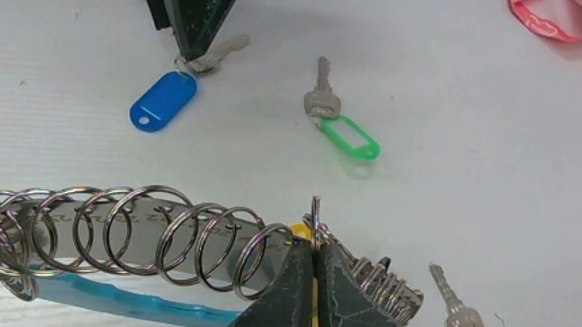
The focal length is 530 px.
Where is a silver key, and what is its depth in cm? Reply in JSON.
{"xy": [322, 103], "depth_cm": 35.0}
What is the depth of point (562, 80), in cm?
45.3
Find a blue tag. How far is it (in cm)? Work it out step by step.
Position in the image: (166, 97)
Edges: (150, 88), (176, 113)
Apparent size = √((176 - 150)² + (113 - 88)²) = 36 px
Actual size ≈ 2.2 cm
Depth = focal length · actual size / apparent size = 530 · 2.2 / 36 = 32.4 cm
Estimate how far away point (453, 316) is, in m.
0.318
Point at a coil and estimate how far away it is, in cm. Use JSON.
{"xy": [24, 235], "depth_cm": 13.8}
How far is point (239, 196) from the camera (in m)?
0.305
